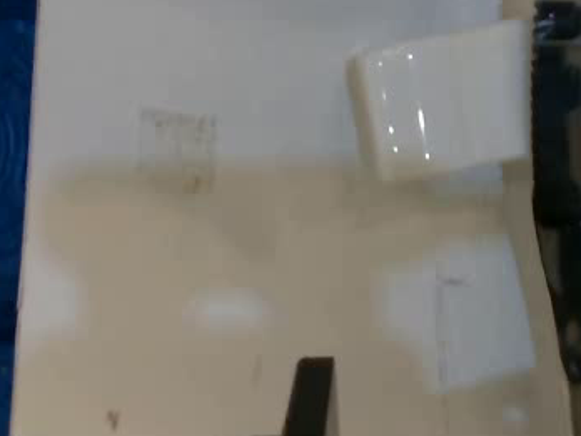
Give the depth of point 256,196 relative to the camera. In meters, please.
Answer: 0.253 m.
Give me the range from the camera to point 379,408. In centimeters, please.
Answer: 25.3 cm.
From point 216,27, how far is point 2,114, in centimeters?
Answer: 24.7 cm.
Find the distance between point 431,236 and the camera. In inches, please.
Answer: 9.7 in.
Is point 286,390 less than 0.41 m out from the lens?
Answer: Yes.
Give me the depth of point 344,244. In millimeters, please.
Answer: 250 mm.
